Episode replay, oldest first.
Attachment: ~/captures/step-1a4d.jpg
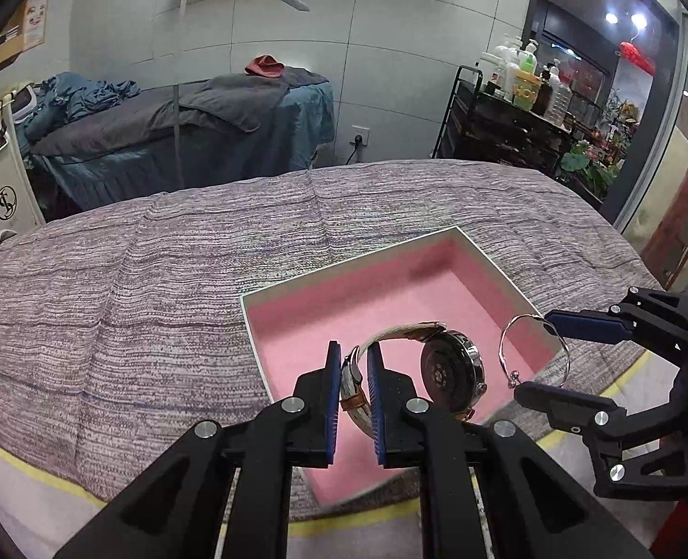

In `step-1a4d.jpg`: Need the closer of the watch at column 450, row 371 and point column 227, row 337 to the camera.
The watch at column 450, row 371 is closer.
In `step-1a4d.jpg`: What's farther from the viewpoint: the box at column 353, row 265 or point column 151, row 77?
That would be point column 151, row 77.
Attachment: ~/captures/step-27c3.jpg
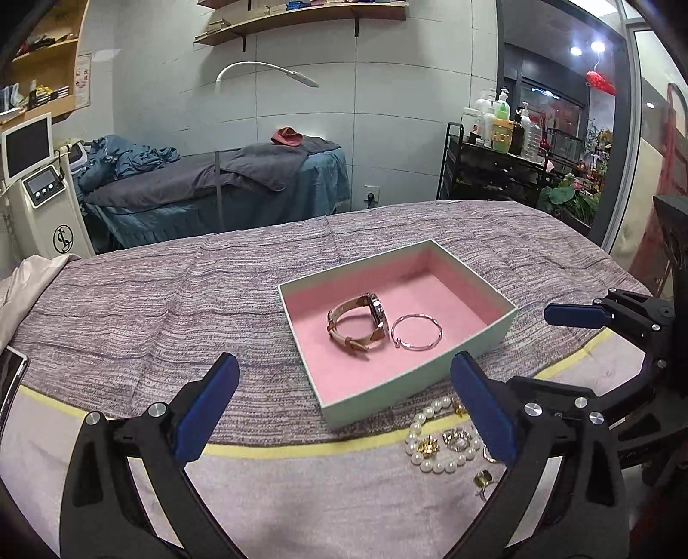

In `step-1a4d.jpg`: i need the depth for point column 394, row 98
1087 mm, roughly.
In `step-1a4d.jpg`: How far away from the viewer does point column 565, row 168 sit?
Close to 1550 mm.
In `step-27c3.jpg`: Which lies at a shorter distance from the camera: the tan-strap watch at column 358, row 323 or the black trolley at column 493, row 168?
It looks like the tan-strap watch is nearer.
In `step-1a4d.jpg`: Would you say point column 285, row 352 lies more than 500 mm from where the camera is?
no
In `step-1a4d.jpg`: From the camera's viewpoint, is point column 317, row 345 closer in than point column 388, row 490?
no
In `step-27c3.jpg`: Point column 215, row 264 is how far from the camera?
375 mm.
